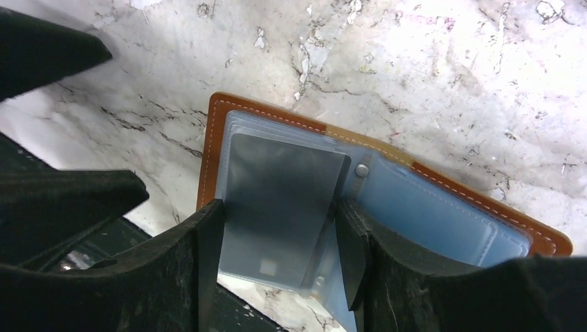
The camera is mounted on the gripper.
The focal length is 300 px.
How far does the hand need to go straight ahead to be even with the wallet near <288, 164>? 0.7 centimeters
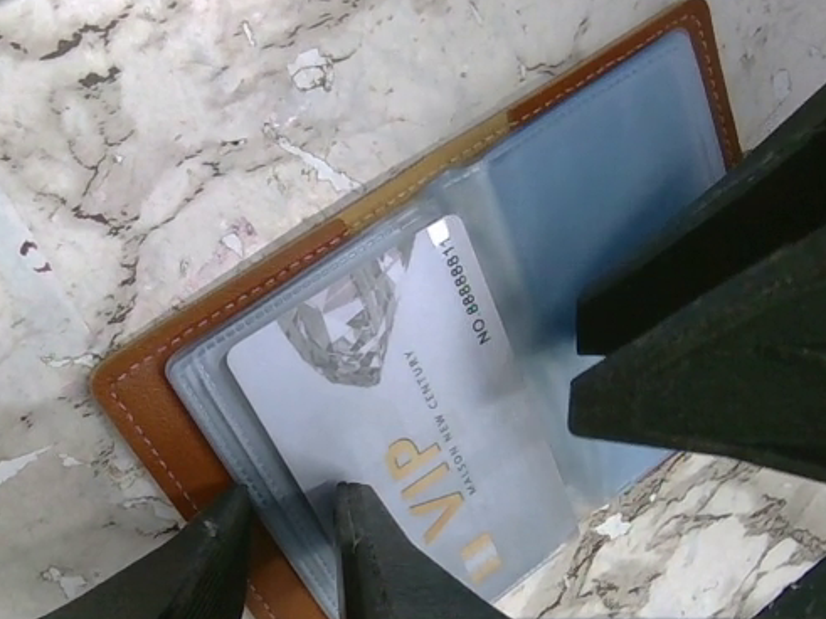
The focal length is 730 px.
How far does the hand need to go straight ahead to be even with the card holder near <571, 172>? 5.9 centimeters
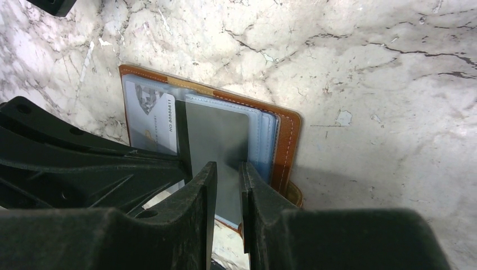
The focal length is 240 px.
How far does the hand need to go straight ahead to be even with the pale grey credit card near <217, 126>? 2.1 centimeters
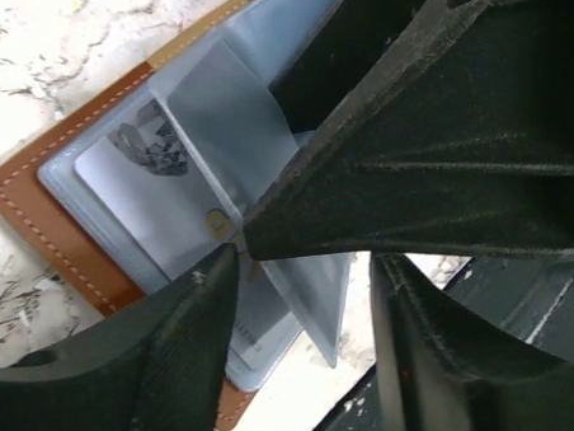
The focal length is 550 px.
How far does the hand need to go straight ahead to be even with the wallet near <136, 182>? 1.6 centimeters
